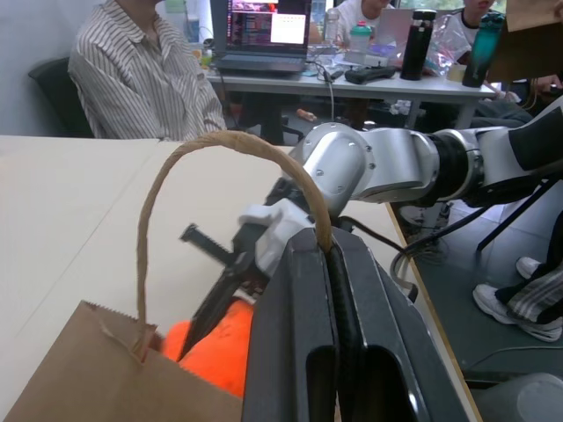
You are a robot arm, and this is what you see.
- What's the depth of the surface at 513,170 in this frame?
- About 0.318 metres.
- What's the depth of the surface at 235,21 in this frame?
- About 1.332 metres.
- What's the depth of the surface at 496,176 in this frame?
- About 0.322 metres.
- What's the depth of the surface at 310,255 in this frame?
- About 0.076 metres.
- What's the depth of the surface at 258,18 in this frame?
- About 1.315 metres.
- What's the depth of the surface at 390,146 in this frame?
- About 0.295 metres.
